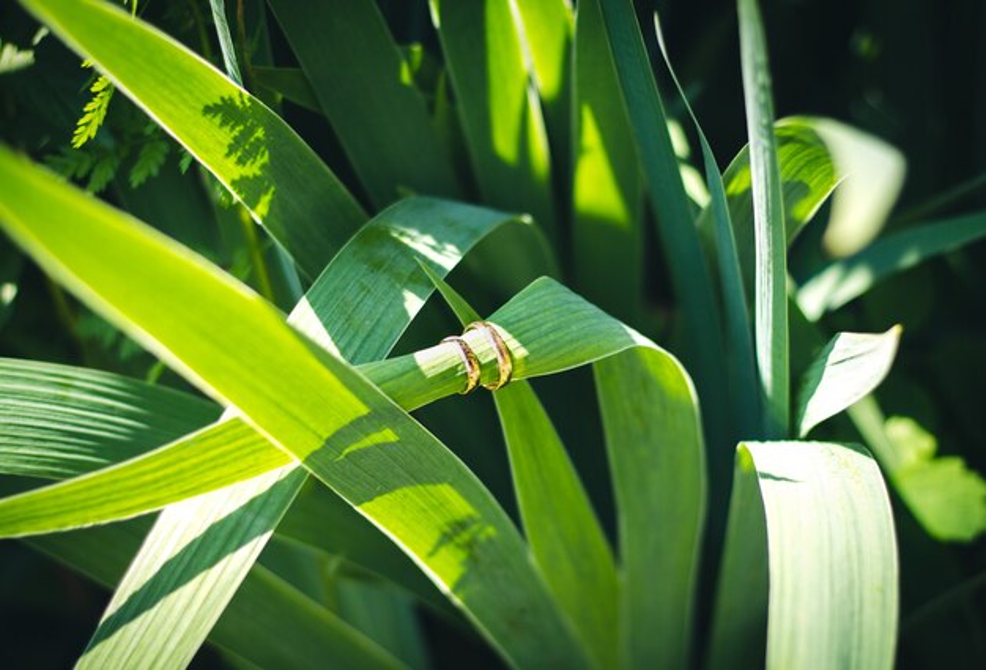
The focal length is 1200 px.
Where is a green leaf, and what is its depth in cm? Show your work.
Location: (359, 344)
Endpoints: (196, 643), (435, 202)
Span in the image = sqrt((435 - 196)^2 + (643 - 202)^2) = 502 px
True span: about 17.6 cm
Distance from the camera = focal length * true span / span in the image = 1200 * 17.6 / 502 = 42.1 cm
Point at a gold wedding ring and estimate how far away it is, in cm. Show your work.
Location: (500, 353)
Endpoints: (484, 322), (506, 383)
Span in the image = sqrt((506 - 484)^2 + (383 - 322)^2) = 65 px
True span: about 2.1 cm
Distance from the camera = focal length * true span / span in the image = 1200 * 2.1 / 65 = 38.8 cm
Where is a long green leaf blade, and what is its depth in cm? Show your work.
Location: (726, 279)
Endpoints: (654, 14), (755, 434)
Span in the image = sqrt((755 - 654)^2 + (434 - 14)^2) = 432 px
True span: about 16.2 cm
Distance from the camera = focal length * true span / span in the image = 1200 * 16.2 / 432 = 45.0 cm
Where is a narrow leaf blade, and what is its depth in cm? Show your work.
Location: (845, 374)
Endpoints: (796, 420), (900, 327)
Span in the image = sqrt((900 - 796)^2 + (420 - 327)^2) = 140 px
True span: about 4.6 cm
Distance from the camera = focal length * true span / span in the image = 1200 * 4.6 / 140 = 39.4 cm
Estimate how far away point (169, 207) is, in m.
0.507
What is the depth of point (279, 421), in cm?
35.8
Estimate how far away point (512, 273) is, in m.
0.511
